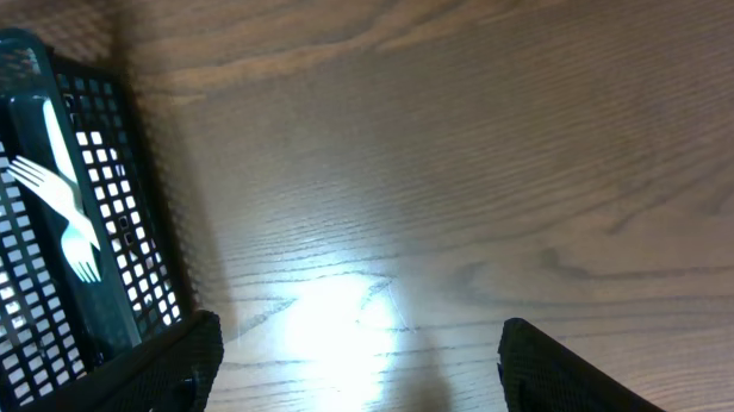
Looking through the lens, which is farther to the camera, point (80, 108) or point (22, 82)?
point (22, 82)

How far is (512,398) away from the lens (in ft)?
0.288

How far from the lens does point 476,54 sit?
28.6 cm

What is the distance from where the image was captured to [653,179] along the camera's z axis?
0.299 metres

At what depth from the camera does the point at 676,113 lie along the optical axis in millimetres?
288

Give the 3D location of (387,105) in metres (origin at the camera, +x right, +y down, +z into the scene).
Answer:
(0.016, -0.077, 0.297)

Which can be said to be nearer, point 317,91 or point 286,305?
point 317,91

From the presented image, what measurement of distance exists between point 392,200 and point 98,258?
0.256 meters

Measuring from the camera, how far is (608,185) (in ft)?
0.990

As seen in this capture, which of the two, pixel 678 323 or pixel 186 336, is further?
pixel 678 323

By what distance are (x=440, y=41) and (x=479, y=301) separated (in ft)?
0.693

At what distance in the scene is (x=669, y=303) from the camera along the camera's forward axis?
12.57 inches

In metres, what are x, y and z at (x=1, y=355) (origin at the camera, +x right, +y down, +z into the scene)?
(-0.269, 0.110, 0.276)

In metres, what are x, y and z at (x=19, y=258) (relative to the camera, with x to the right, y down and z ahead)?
(-0.277, 0.042, 0.299)

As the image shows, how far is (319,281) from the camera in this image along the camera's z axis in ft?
1.088

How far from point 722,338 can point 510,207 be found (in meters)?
0.208

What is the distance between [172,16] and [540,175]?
1.017 ft

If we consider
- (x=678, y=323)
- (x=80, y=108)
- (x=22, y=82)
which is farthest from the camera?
(x=678, y=323)

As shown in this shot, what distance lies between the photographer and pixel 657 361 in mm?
331

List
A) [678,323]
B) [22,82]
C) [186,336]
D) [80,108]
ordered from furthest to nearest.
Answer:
[678,323], [22,82], [80,108], [186,336]

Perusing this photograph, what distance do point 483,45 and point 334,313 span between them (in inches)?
9.71

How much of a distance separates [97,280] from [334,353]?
0.720 feet

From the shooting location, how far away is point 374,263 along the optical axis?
326mm
